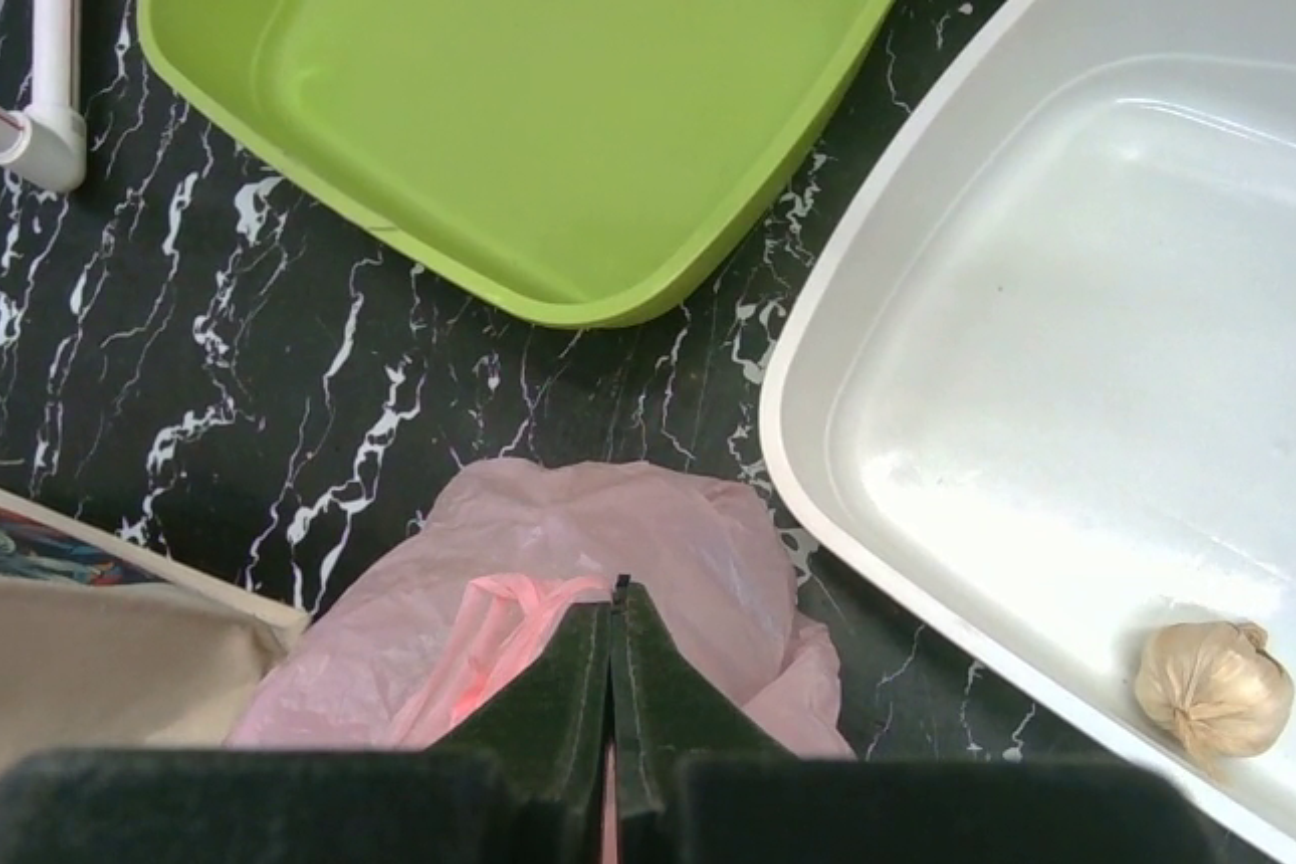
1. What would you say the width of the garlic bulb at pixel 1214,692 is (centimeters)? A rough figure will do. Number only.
4
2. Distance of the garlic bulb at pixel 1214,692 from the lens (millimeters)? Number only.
302
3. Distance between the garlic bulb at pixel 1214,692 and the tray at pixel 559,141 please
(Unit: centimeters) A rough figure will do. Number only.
38
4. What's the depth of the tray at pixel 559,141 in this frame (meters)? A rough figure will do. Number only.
0.45
